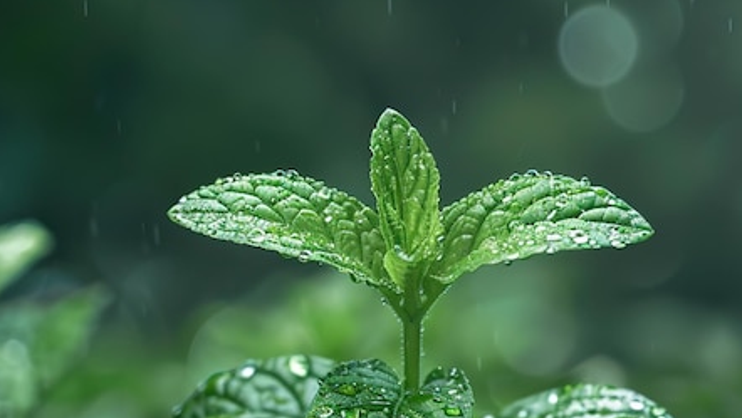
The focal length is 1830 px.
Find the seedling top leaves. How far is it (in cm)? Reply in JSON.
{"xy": [408, 220], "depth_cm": 27.9}
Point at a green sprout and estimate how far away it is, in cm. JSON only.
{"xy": [388, 408], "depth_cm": 26.4}
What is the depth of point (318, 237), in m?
0.272
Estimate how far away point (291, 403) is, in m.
0.282
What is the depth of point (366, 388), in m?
0.267
